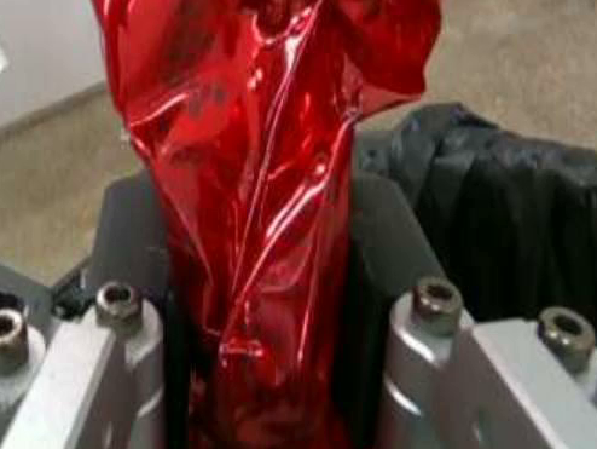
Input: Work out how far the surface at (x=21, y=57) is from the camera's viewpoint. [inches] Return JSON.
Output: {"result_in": 26.8}
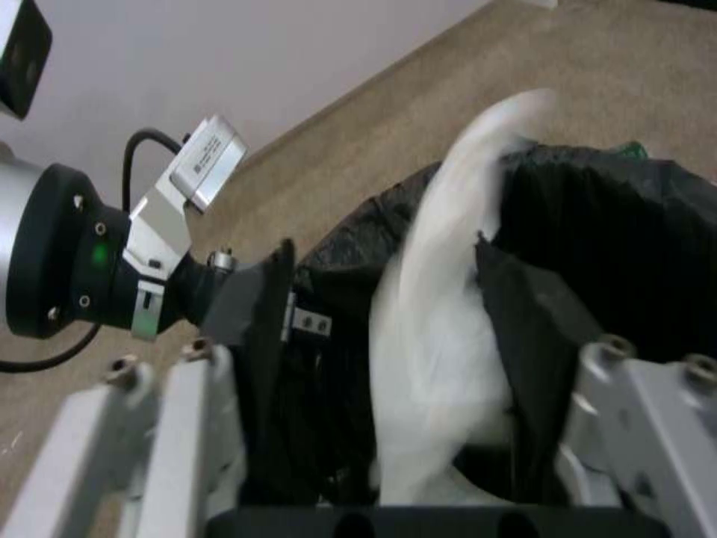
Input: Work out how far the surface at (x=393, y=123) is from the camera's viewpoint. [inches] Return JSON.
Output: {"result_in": 32.5}
